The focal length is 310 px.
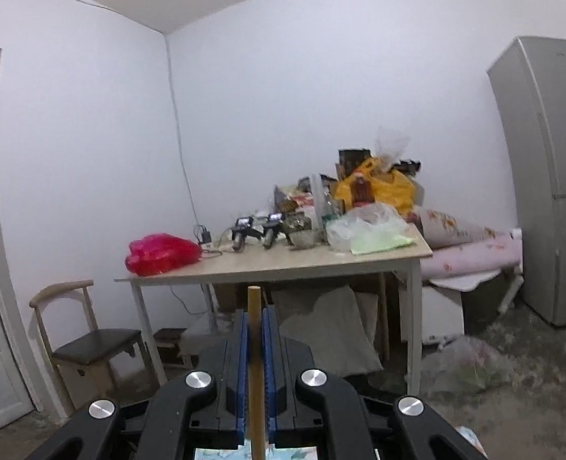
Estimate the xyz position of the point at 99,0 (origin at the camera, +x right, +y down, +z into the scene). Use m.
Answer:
(-1.410, -1.903, 1.702)

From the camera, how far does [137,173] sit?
2028mm

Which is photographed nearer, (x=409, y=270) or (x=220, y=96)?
(x=409, y=270)

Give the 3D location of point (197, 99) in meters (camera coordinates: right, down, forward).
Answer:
(-0.702, -1.113, 2.420)

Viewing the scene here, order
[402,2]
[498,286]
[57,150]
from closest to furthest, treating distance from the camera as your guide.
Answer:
[57,150] < [498,286] < [402,2]

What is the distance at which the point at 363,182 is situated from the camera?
1.369 meters

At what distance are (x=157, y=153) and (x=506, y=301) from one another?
2725 mm

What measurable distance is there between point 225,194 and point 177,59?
137.0cm

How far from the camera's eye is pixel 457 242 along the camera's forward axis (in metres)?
1.763

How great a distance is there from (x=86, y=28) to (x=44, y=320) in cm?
198.5

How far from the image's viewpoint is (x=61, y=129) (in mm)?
1434

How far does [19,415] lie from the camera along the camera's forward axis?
105.4 centimetres

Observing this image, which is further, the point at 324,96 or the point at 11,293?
the point at 324,96

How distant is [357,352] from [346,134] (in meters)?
1.414

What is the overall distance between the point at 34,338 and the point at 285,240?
1.369m

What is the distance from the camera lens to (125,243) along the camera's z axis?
182.9 centimetres

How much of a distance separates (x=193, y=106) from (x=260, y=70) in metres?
0.658

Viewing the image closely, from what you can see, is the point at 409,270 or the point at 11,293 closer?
the point at 409,270

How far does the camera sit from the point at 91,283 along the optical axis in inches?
57.68

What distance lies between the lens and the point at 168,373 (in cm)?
168.5

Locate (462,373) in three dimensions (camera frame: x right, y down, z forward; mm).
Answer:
(807, 610, 1109)

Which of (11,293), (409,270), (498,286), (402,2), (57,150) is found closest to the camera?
(409,270)

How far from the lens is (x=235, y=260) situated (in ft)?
4.002
